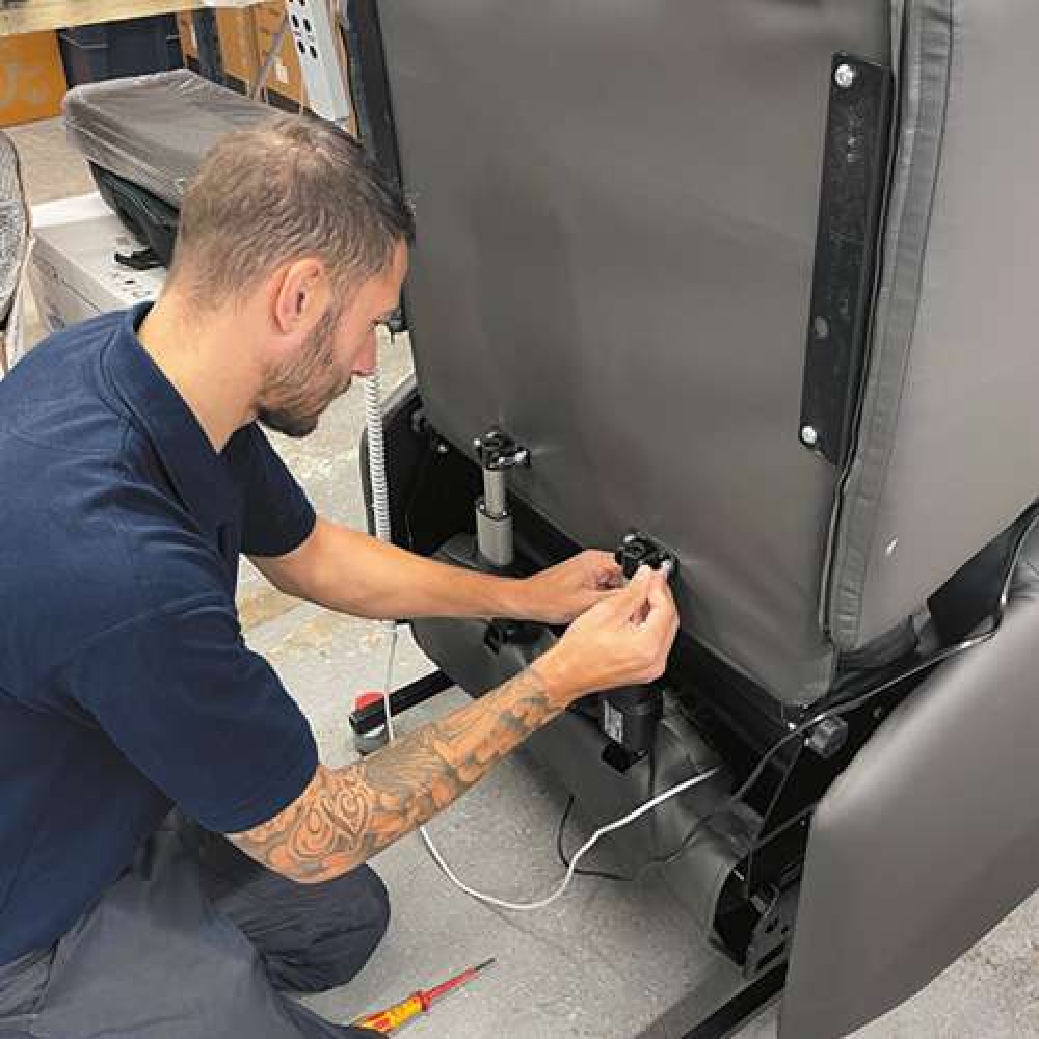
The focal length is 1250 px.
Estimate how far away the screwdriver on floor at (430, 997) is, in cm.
136.4
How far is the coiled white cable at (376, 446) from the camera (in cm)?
143.4
